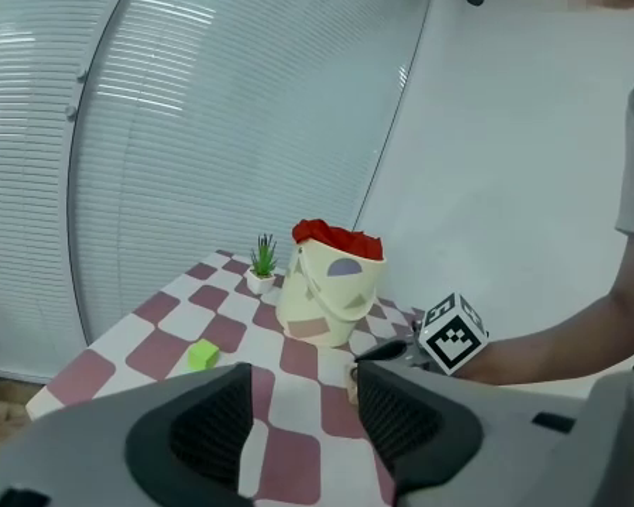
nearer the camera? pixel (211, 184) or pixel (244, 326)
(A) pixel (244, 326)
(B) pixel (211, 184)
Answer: A
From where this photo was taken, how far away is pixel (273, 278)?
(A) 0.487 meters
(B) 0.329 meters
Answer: A
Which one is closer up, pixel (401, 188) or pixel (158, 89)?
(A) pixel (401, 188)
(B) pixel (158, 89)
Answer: B
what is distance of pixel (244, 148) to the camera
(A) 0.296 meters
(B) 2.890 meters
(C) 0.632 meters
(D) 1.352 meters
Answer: C
